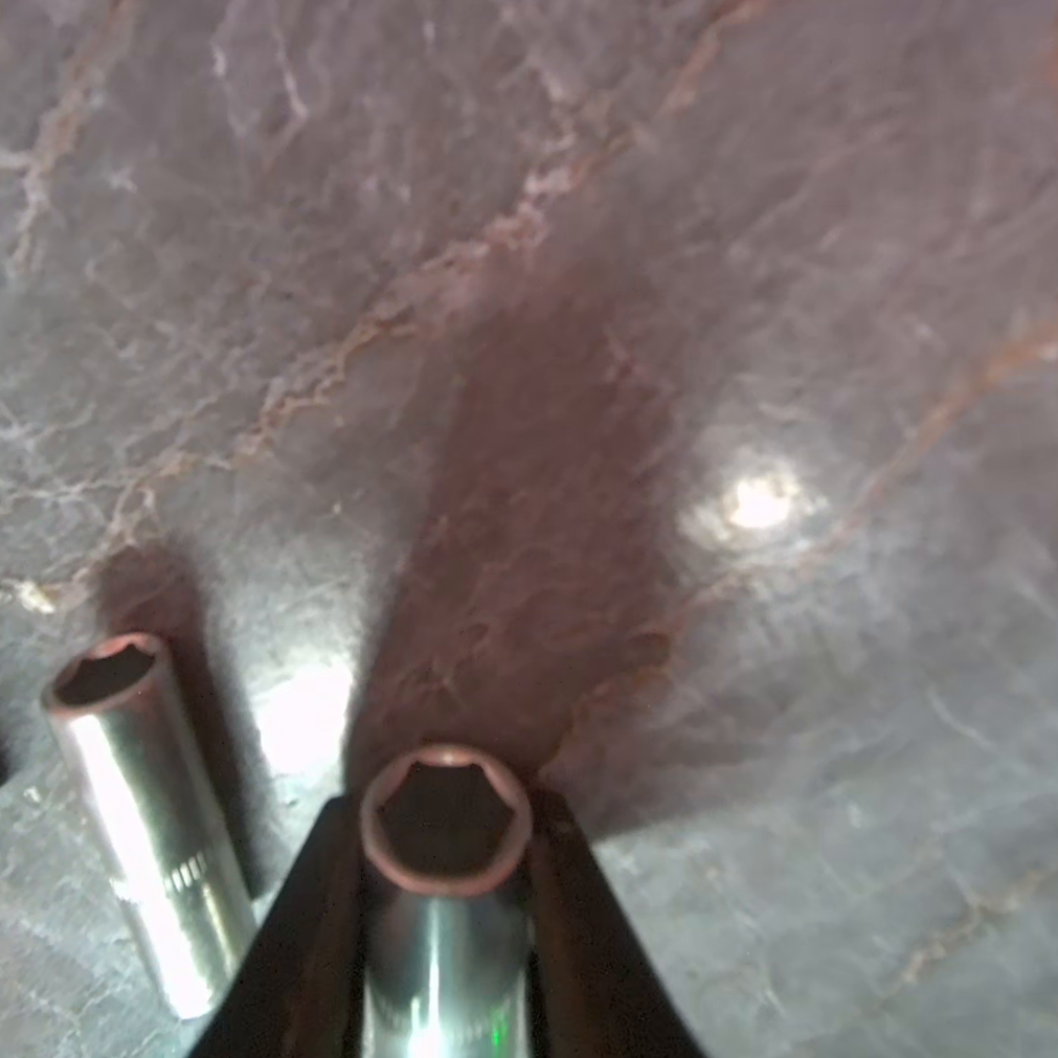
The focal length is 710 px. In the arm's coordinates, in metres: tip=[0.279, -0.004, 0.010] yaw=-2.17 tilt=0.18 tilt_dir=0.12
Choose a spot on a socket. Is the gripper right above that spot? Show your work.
Socket: pixel (444, 967)
Where the gripper would land: (440, 844)
Offset right in the picture ~ 0.002 m
Offset up in the picture ~ 0.004 m
Picture right, in the arm's axes = (cos(yaw), sin(yaw)) = (cos(-2.17), sin(-2.17)) = (-0.564, -0.826)
Picture up, in the arm's axes = (-sin(yaw), cos(yaw)) = (0.826, -0.564)
Move = offset right * picture right + offset up * picture up = 0.002 * (-0.564, -0.826) + 0.004 * (0.826, -0.564) = (0.002, -0.004) m
Target = tip + move = (0.279, -0.004) + (0.002, -0.004) = (0.281, -0.008) m
Distance to move = sqrt(0.002**2 + (-0.004)**2) = 0.004 m
Lined up (within 0.02 m)? 0.004 < 0.02, so yes
